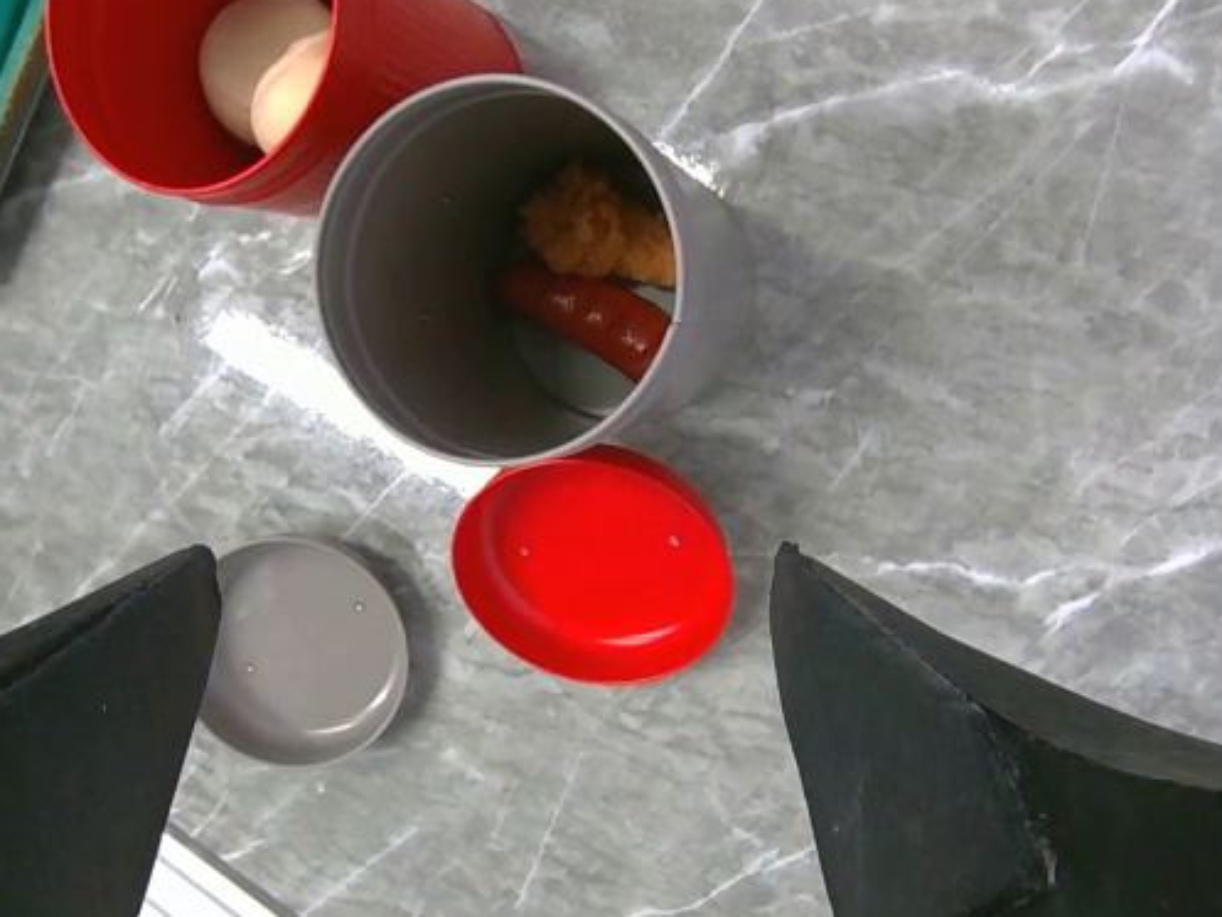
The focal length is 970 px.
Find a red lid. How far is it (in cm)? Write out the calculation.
Position in the image: (588, 556)
Edges: (465, 603), (723, 539)
Size in pixels = √((723 - 465)² + (603 - 539)²) = 266 px
Physical size ≈ 11.1 cm
Distance from the camera = focal length × physical size / size in pixels = 970 × 11.1 / 266 = 40.5 cm
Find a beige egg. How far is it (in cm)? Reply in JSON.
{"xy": [261, 25], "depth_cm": 35.1}
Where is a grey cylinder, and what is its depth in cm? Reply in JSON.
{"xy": [424, 200], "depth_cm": 32.3}
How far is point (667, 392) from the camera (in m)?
0.294
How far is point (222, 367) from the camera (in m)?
0.473
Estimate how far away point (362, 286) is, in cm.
30.1
